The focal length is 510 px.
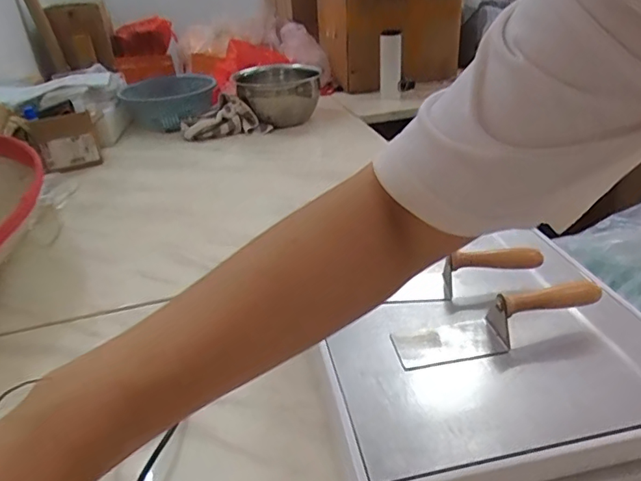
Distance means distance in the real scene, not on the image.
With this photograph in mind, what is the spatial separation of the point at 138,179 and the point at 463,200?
45.85 inches

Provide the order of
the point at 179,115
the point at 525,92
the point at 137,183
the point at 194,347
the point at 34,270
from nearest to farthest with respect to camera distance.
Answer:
the point at 194,347 → the point at 525,92 → the point at 34,270 → the point at 137,183 → the point at 179,115

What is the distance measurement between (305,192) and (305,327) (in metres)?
1.165

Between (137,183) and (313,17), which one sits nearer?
(137,183)

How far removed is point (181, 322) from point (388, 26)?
1719mm

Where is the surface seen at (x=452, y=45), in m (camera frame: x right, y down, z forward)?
(0.505, -0.743, 1.929)

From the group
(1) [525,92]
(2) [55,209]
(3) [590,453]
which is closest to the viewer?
(1) [525,92]

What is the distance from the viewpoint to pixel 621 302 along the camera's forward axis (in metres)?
0.470

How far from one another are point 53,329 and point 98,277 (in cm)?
13.9

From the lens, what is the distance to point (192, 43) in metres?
2.382

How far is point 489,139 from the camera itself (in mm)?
257

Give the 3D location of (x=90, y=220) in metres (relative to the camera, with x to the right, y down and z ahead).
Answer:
(-0.492, -0.044, 1.082)

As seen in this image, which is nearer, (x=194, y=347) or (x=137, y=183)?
(x=194, y=347)

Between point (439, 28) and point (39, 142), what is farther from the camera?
point (439, 28)

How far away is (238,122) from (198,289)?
1427mm

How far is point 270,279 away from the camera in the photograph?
0.832 feet

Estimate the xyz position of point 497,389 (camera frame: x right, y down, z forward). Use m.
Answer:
(0.155, 0.130, 0.442)

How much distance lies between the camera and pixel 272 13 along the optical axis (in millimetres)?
2525

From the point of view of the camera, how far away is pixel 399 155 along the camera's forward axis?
0.298 metres

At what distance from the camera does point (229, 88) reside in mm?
1735

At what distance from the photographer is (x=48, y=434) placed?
187mm

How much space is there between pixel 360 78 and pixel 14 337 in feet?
4.751

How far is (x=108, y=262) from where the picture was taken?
3.086ft
